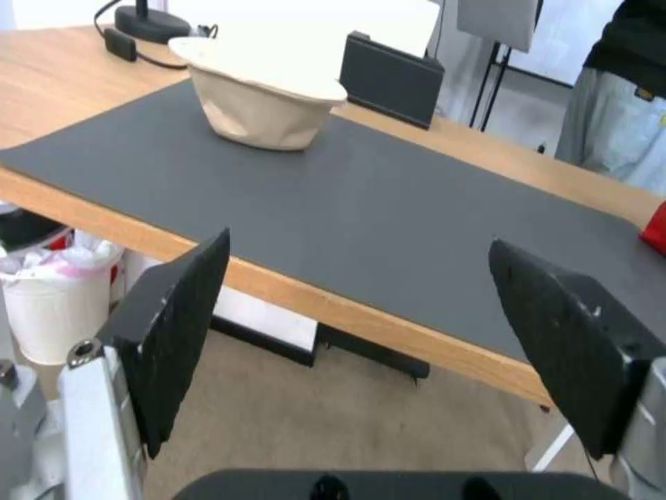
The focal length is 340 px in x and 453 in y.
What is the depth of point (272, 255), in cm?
29.6
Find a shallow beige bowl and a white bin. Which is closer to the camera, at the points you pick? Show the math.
Shallow beige bowl: pixel (260, 101), depth ≈ 37.7 cm
White bin: pixel (54, 313), depth ≈ 88.8 cm
Compare the depths: 37.7 < 88.8
Closer: shallow beige bowl
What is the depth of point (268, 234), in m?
0.314
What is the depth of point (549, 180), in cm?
65.9
